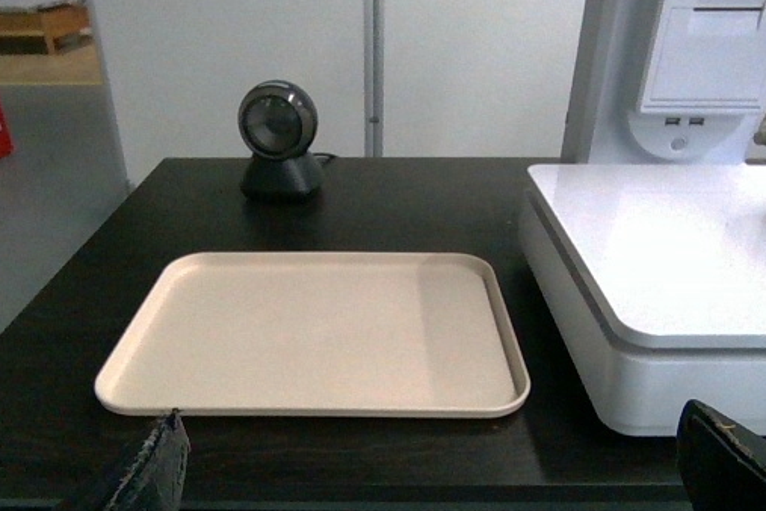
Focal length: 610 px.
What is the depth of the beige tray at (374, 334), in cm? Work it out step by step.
Physical span ≈ 30.6 cm
Edges: (126, 332), (514, 336)
Span in pixels = sqrt((514 - 126)^2 + (336 - 332)^2) = 388 px
Depth = focal length * physical span / span in pixels = 610 * 30.6 / 388 = 48.1 cm
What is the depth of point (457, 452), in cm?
38.9
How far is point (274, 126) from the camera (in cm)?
71.1
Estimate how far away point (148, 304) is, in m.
0.516
